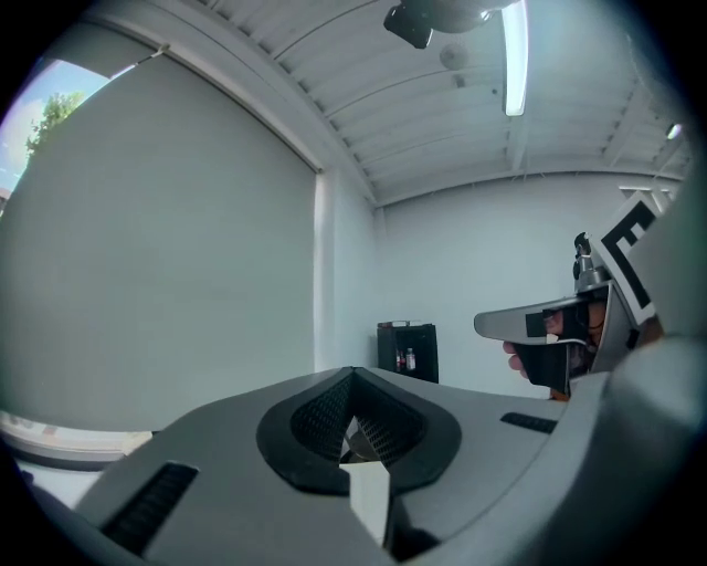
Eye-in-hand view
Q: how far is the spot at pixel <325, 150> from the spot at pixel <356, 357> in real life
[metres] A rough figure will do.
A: 1.91 m.
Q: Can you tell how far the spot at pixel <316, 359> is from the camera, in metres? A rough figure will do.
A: 1.09 m.
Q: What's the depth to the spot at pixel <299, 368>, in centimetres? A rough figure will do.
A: 104 cm.
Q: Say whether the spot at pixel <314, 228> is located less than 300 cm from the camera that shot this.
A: Yes.
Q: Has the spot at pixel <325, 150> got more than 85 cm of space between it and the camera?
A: Yes.
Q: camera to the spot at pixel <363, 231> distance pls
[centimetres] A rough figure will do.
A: 183 cm.
